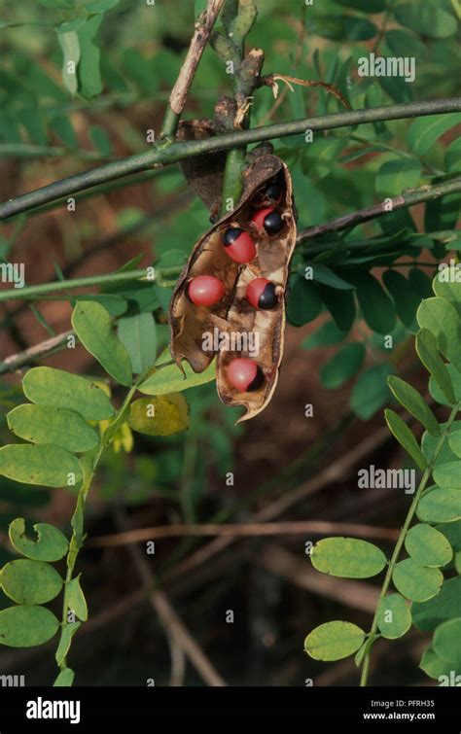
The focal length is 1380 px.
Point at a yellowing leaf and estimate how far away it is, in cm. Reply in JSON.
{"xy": [159, 415], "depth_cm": 23.9}
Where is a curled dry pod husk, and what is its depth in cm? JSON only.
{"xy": [235, 281], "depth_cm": 23.3}
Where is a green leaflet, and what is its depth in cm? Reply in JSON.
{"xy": [53, 427], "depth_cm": 22.8}
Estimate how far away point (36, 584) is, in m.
0.223
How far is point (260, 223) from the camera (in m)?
0.223
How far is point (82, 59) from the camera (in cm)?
24.6
